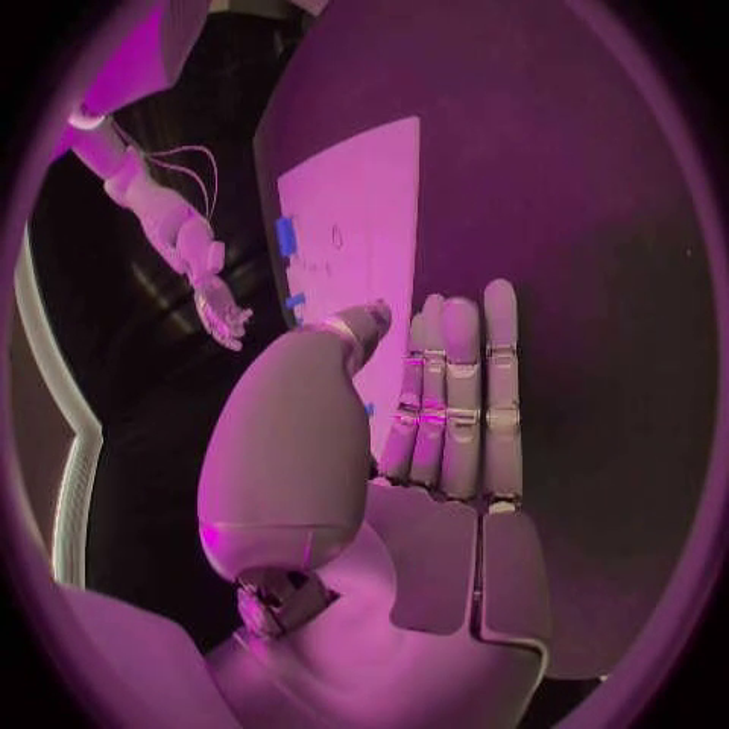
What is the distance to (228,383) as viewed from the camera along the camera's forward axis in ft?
3.65

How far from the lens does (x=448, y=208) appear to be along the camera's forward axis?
0.11 m

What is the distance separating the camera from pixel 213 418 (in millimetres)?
967

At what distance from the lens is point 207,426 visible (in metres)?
0.94

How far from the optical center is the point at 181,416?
0.94 m

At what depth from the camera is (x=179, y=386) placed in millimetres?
1071

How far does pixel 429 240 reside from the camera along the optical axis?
12.9 centimetres

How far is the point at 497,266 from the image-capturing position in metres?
0.10

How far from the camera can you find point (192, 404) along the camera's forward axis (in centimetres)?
100.6
